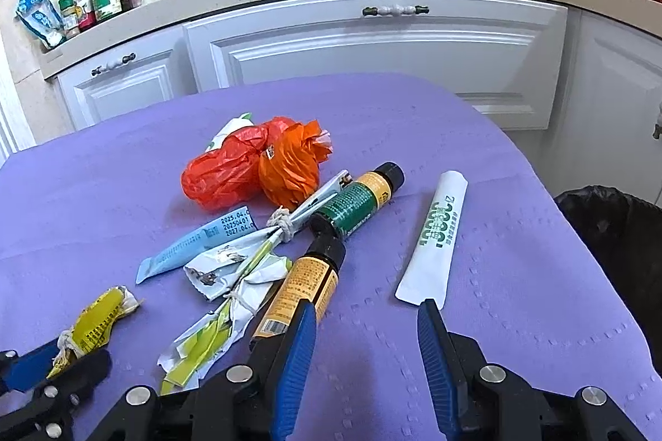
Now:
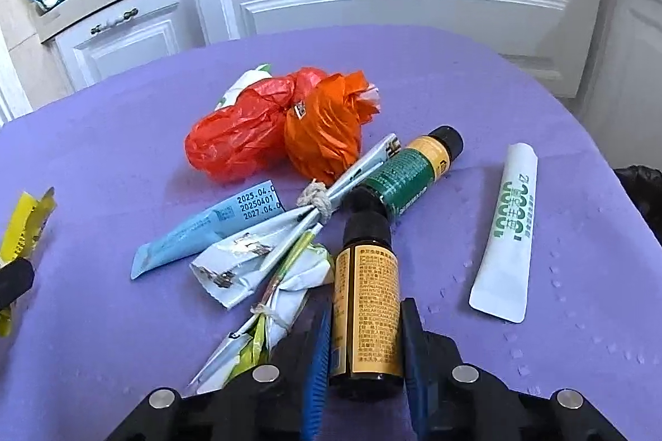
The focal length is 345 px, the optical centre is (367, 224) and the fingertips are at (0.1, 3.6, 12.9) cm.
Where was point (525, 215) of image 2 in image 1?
[448, 227]
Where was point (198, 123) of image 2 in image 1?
[192, 162]
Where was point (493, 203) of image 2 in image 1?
[423, 220]
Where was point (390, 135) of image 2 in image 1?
[343, 171]
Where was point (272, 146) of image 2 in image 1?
[250, 181]
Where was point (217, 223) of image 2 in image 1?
[205, 239]
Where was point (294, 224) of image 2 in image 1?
[264, 240]
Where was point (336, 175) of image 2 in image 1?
[298, 203]
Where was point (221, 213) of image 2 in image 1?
[208, 231]
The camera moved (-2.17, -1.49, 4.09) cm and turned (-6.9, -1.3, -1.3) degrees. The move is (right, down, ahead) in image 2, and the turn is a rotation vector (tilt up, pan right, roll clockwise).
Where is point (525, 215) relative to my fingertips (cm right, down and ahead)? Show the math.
Match in image 1: (448, 227)
Lens distortion: too large to triangulate
Depth by eye ≈ 14.2 cm
Right of the camera ≈ 7.0 cm
Down from the camera ≈ -0.4 cm
Offset = (right, down, depth) − fingertips = (7.0, -0.4, 14.2) − (0.1, 3.6, 12.9) = (6.9, -4.0, 1.3) cm
Between the fingers? no
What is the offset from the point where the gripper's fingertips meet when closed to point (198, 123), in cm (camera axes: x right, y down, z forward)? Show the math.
Match in image 1: (192, 162)
Lens distortion: too large to triangulate
Depth by eye ≈ 16.0 cm
Right of the camera ≈ -8.9 cm
Down from the camera ≈ -5.3 cm
Offset = (right, down, depth) − fingertips = (-8.9, -5.3, 16.0) − (0.1, 3.6, 12.9) = (-9.0, -8.9, 3.1) cm
Between the fingers? no
